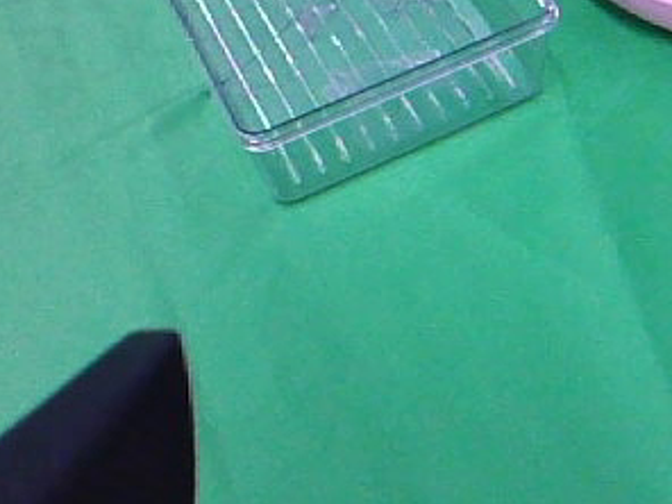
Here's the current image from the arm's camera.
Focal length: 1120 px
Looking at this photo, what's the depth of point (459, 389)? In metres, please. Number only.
0.392
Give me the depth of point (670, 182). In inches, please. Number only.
16.7
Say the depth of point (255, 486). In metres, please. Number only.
0.385
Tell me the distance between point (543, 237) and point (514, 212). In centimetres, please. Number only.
1.6
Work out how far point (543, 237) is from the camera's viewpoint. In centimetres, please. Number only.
42.1
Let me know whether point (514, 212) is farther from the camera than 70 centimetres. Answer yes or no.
No
